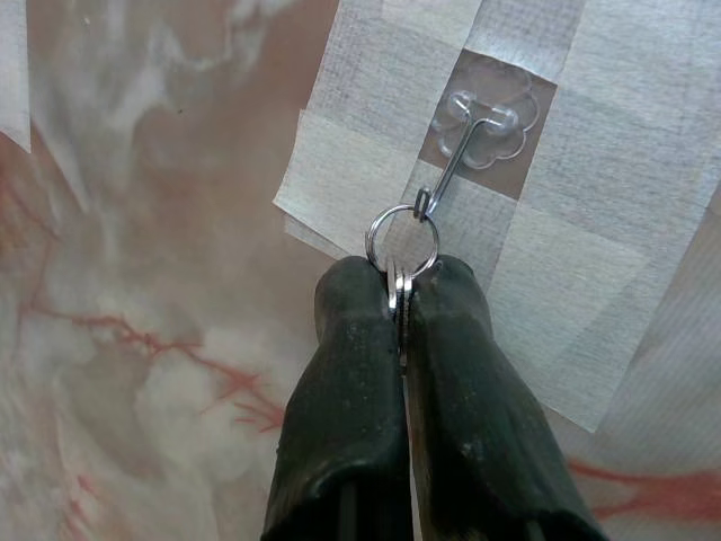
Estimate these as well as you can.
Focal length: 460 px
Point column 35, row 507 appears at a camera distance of 245 millimetres.
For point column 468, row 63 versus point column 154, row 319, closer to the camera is point column 468, row 63.
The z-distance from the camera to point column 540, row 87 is 90 millimetres.
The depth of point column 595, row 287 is 94 millimetres.
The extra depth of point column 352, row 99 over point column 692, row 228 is 22 millimetres.
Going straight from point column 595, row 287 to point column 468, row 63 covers 53 millimetres.
